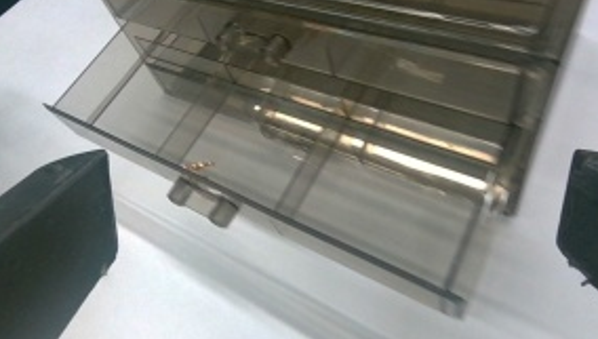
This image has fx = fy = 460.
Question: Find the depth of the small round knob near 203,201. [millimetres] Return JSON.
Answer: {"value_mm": 205}

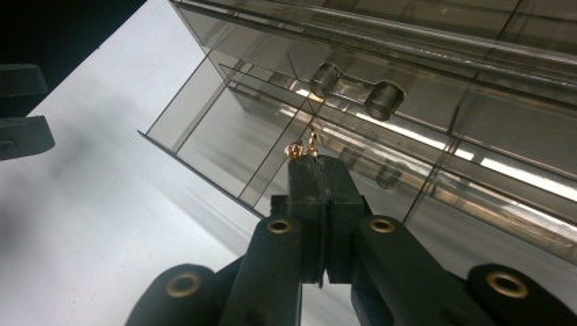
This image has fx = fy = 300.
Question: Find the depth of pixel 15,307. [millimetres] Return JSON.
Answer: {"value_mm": 222}

